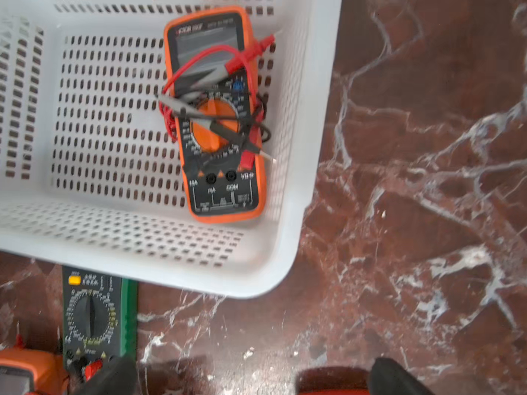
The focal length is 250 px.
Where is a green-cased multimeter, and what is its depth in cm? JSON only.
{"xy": [98, 296], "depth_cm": 27.3}
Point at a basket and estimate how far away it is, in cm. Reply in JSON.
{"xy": [41, 168], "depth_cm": 30.3}
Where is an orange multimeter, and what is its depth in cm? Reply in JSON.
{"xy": [18, 371], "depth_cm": 27.4}
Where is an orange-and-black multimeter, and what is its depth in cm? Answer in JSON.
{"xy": [225, 183], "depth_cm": 23.2}
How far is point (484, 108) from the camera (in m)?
0.23
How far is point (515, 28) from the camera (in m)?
0.22
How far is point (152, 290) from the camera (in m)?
0.29
